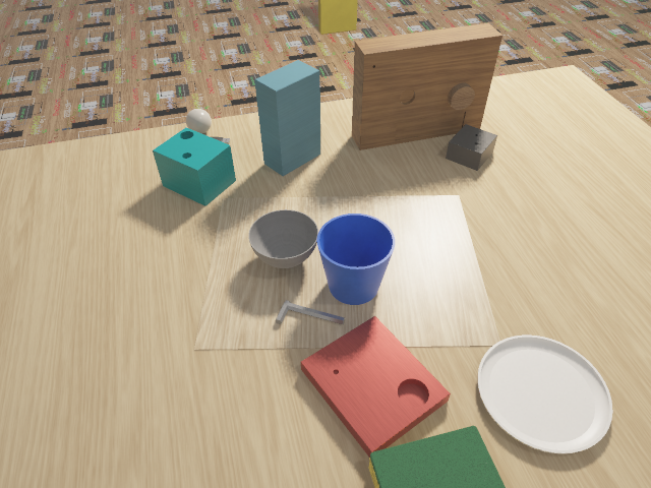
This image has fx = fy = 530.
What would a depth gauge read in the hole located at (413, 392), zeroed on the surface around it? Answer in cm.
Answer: 1.0
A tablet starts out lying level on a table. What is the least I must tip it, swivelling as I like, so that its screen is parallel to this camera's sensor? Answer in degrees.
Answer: 44
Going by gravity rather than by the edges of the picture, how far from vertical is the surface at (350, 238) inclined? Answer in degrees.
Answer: 10
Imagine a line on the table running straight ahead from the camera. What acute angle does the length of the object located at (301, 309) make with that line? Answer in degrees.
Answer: 71
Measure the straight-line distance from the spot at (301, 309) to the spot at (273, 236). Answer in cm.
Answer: 12.4
